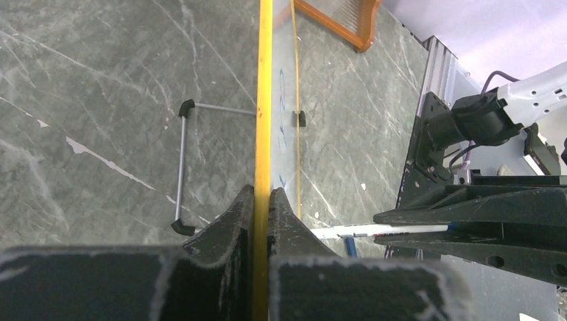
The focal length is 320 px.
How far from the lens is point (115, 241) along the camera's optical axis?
30.7 centimetres

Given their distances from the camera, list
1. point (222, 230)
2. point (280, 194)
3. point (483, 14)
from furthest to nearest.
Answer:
point (483, 14) > point (280, 194) > point (222, 230)

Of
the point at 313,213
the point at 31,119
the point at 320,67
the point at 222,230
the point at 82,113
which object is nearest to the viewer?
the point at 222,230

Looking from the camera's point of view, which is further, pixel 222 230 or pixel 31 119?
pixel 31 119

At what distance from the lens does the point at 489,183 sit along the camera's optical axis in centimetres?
25.8

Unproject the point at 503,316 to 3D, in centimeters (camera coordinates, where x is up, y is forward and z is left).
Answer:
(-28.9, 59.0, -40.5)

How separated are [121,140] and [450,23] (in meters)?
0.748

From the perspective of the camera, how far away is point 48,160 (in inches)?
11.69

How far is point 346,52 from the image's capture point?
1.893 ft

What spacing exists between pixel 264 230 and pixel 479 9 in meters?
0.807

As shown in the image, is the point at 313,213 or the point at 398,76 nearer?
the point at 313,213

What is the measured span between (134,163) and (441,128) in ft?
1.709

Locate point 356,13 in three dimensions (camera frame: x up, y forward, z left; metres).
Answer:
(0.289, 0.620, -0.143)

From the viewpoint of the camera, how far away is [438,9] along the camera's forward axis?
717mm

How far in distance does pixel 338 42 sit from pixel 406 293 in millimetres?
594

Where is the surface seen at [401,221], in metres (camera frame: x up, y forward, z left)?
(-0.046, 0.243, -0.090)

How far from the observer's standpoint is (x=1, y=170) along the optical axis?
0.277 metres

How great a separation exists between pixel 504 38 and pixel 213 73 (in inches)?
27.13

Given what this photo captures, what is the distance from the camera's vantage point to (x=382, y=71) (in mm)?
618

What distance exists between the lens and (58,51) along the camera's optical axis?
0.328 m

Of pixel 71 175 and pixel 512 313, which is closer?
pixel 71 175

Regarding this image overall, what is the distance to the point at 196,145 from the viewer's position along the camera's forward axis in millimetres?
379

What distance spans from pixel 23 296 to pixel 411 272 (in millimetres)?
39
